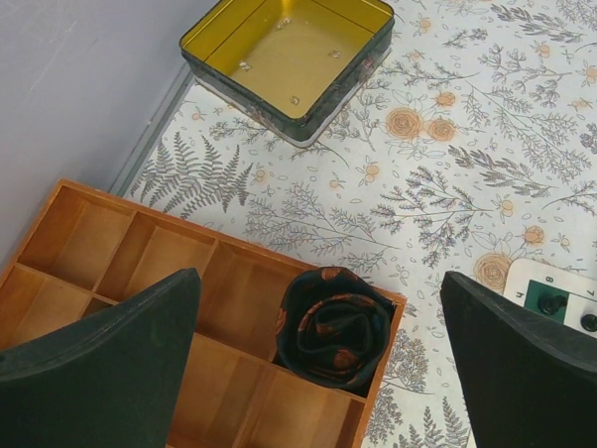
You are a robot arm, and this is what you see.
Checking the wooden tray at pixel (85,244) against the gold tin, the one with less depth is the wooden tray.
Measured across, the dark cloth at pixel (336,313) comes to 86 millimeters.
